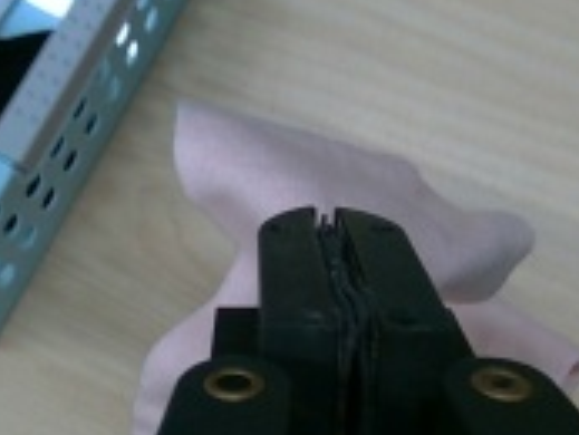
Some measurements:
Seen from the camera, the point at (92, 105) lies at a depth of 0.245 m.
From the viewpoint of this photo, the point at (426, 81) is 0.279 m away.
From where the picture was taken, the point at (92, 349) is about 0.255 m away.
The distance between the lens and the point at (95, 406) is 0.250 m.
